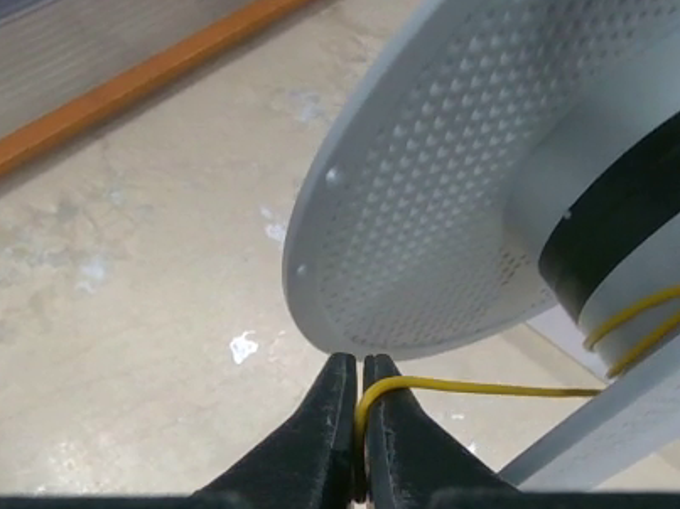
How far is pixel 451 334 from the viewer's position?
0.212m

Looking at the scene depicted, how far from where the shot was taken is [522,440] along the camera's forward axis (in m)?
0.438

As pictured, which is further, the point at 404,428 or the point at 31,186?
the point at 31,186

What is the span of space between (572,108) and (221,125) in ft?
1.394

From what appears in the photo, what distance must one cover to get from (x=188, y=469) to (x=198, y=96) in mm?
289

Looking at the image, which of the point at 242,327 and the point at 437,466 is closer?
the point at 437,466

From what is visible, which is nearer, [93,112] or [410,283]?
[410,283]

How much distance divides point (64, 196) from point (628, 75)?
42.7cm

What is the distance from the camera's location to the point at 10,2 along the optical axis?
593 mm

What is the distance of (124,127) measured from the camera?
542 millimetres

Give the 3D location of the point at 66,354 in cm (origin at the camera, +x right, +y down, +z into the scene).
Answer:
(-16.2, 6.0, 43.7)

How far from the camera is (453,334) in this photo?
212 millimetres

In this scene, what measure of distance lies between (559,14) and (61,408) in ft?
1.217

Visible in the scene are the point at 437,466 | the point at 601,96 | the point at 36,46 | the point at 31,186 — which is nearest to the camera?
the point at 437,466

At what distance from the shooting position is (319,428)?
3.95 inches

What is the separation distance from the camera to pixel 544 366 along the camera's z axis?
0.470m

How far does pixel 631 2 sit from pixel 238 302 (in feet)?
1.191

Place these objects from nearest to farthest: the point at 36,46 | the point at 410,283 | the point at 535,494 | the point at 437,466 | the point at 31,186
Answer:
the point at 535,494 < the point at 437,466 < the point at 410,283 < the point at 31,186 < the point at 36,46

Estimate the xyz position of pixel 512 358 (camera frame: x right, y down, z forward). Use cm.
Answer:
(11.2, 6.8, 47.0)

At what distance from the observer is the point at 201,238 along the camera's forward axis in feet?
1.623

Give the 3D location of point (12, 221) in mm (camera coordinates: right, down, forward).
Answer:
(-213, -21, 485)

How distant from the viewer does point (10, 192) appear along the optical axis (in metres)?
0.498

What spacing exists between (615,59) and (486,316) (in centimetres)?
8.6
